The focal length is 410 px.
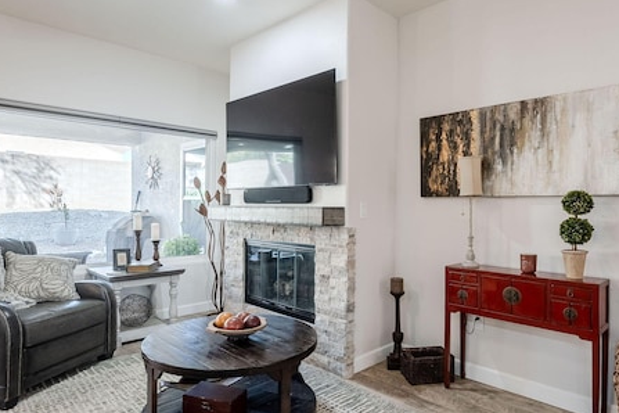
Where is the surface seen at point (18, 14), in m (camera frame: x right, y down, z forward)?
(-2.44, -1.62, 3.59)

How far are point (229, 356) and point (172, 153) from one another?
3.34m

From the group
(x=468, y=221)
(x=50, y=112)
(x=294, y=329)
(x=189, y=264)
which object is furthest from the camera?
(x=189, y=264)

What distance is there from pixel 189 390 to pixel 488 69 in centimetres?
284

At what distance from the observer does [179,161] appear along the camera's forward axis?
4901 mm

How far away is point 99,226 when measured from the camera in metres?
4.32

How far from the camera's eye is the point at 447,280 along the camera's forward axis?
8.85 feet

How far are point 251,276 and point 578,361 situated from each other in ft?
8.98

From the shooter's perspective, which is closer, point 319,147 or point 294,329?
point 294,329

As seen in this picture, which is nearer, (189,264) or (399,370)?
(399,370)

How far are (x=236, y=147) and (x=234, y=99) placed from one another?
59 centimetres

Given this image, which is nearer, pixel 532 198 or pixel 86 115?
pixel 532 198

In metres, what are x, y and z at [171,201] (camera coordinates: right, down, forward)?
(-1.59, -0.06, 4.83)

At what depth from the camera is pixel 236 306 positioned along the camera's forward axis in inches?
159

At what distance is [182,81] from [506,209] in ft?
12.1

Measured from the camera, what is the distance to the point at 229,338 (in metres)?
2.30

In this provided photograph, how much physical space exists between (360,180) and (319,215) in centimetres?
42

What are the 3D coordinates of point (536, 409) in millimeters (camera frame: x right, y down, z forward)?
(1397, 1244, 2413)

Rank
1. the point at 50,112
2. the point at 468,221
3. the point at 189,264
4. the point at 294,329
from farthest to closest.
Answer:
the point at 189,264, the point at 50,112, the point at 468,221, the point at 294,329

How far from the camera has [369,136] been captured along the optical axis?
124 inches

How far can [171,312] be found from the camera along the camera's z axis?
4011mm

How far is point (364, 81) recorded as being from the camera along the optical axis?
3.12 meters

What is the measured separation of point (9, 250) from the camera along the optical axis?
132 inches
